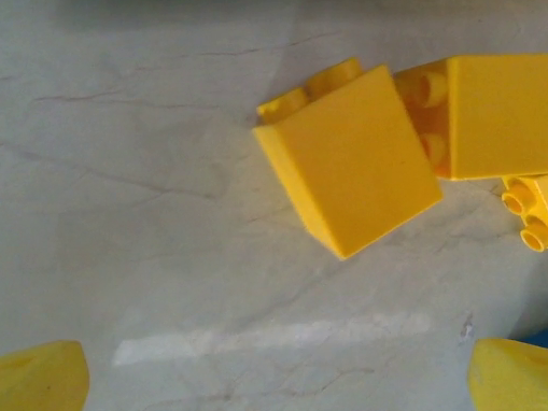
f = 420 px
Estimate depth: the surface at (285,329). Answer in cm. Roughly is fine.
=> Roughly 14 cm.
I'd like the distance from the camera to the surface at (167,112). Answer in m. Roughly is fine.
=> 0.12 m, roughly.
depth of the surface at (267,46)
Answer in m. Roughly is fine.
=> It's 0.12 m away.
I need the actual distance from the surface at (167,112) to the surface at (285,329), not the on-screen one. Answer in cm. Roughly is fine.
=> They're about 8 cm apart.
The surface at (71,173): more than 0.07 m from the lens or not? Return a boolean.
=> true
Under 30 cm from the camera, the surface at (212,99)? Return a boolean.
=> true
